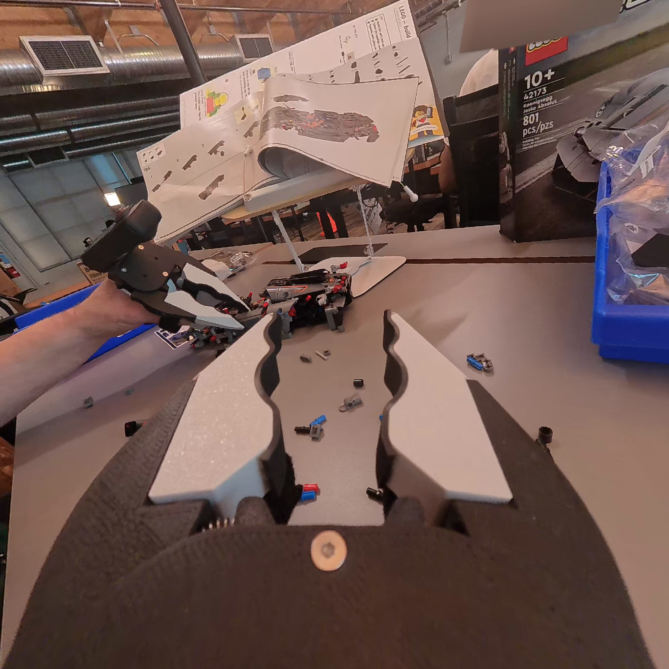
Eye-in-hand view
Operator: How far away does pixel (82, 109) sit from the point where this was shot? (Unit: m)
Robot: around 4.446 metres
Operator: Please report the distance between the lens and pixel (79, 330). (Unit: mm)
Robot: around 375 millimetres
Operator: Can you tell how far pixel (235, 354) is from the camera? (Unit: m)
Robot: around 0.101 metres
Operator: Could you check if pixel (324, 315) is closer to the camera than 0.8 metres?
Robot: yes
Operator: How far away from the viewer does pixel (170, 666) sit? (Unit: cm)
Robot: around 3.7 centimetres
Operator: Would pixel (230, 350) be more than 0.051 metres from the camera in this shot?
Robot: yes
